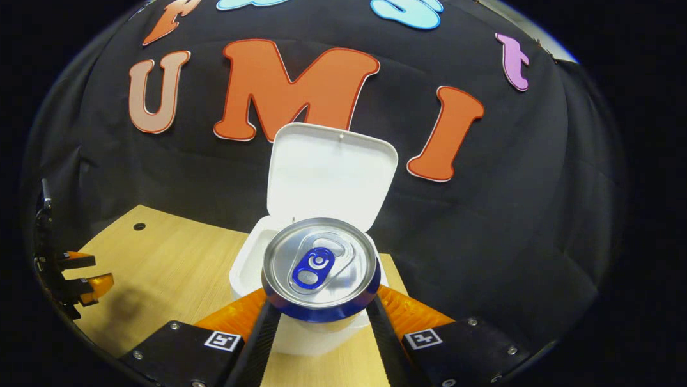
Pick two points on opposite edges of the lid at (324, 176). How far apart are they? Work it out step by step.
Actual span ~ 18.7 cm
Edge pixels: (270, 168), (389, 186)
Span in the image = sqrt((389 - 270)**2 + (186 - 168)**2) = 120 px
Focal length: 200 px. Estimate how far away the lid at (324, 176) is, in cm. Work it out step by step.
Distance = focal length * actual span / span in the image = 200 * 18.7 / 120 = 31.2 cm
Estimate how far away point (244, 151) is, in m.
0.465
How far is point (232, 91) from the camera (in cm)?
36.9
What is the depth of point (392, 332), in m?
0.069
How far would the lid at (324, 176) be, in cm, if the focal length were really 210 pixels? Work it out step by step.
Distance = focal length * actual span / span in the image = 210 * 18.7 / 120 = 32.7 cm
